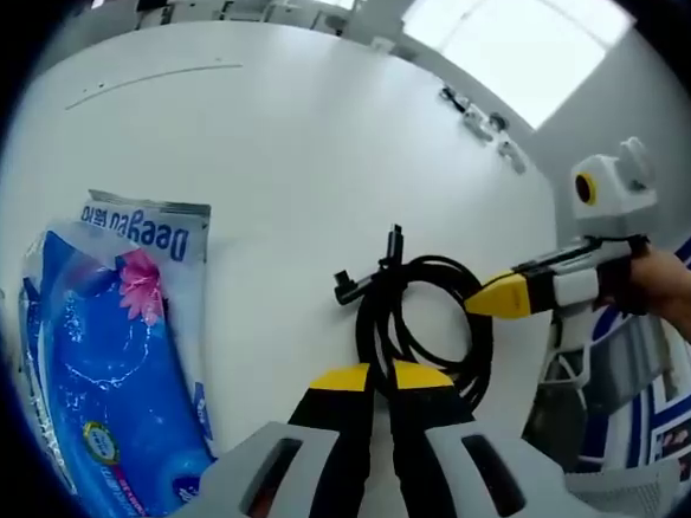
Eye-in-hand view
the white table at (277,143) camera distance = 20.2 centimetres.
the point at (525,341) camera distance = 20.1 centimetres.
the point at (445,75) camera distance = 164.6 centimetres.
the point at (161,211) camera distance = 10.1 centimetres.
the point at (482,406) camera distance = 14.2 centimetres.
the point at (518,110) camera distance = 139.1 centimetres.
